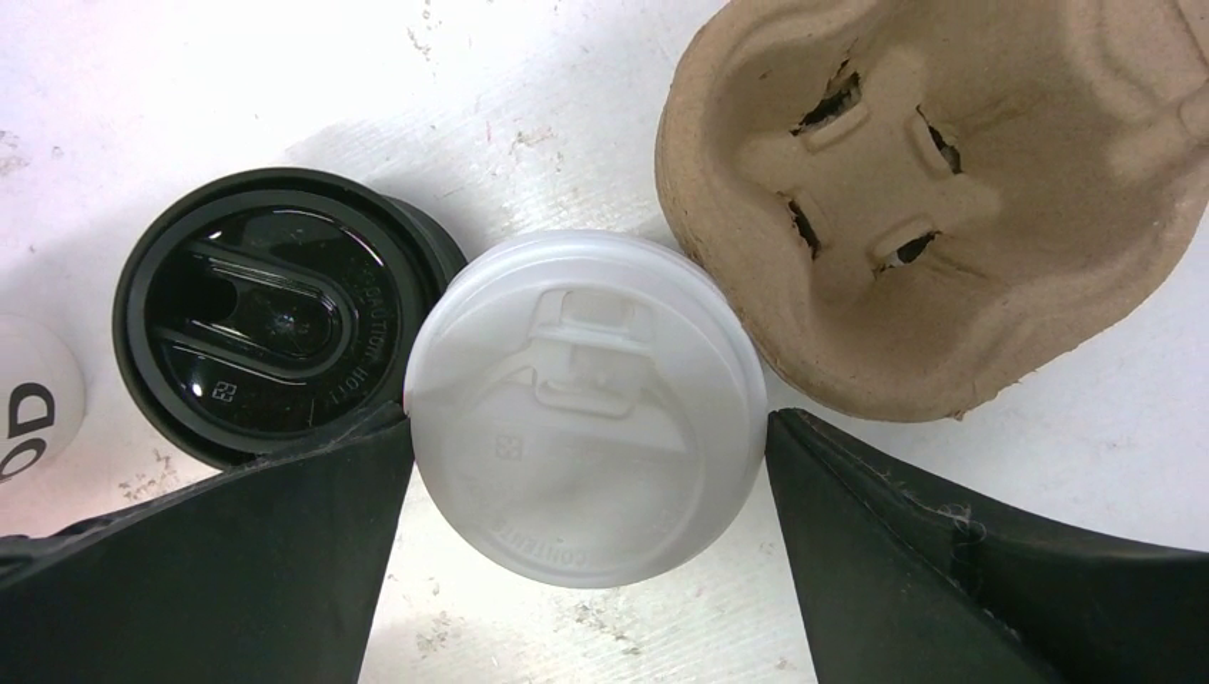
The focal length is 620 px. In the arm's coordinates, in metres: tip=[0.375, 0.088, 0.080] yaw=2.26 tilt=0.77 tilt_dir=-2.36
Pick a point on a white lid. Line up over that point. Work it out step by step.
White lid: at (585, 399)
Spot straight below the gripper: (587, 416)
Gap right in the picture ~ 0.001 m
Gap up in the picture ~ 0.008 m
Picture right, in the arm's axes = (cos(yaw), sin(yaw)) = (cos(2.26), sin(2.26)) = (-0.636, 0.772)
Picture up, in the arm's axes = (-sin(yaw), cos(yaw)) = (-0.772, -0.636)
Move = gap right * picture right + gap up * picture up = 0.001 * (-0.636, 0.772) + 0.008 * (-0.772, -0.636) = (-0.007, -0.004) m
Goal = tip + move = (0.375, 0.088) + (-0.007, -0.004) = (0.368, 0.084) m
Distance to move = sqrt((-0.007)**2 + (-0.004)**2) = 0.008 m
Lined up to begin with (within 0.02 m)? 0.008 < 0.02, so yes
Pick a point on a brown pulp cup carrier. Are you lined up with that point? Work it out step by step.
Brown pulp cup carrier: at (934, 160)
Spot straight below the gripper: (587, 416)
Gap right in the picture ~ 0.093 m
Gap up in the picture ~ 0.066 m
Picture right, in the arm's axes = (cos(yaw), sin(yaw)) = (cos(2.26), sin(2.26)) = (-0.636, 0.772)
Picture up, in the arm's axes = (-sin(yaw), cos(yaw)) = (-0.772, -0.636)
Move = gap right * picture right + gap up * picture up = 0.093 * (-0.636, 0.772) + 0.066 * (-0.772, -0.636) = (-0.110, 0.030) m
Goal = tip + move = (0.375, 0.088) + (-0.110, 0.030) = (0.265, 0.118) m
Distance to move = sqrt((-0.110)**2 + 0.030**2) = 0.114 m
Lined up (within 0.02 m)? 0.114 >= 0.02, so no
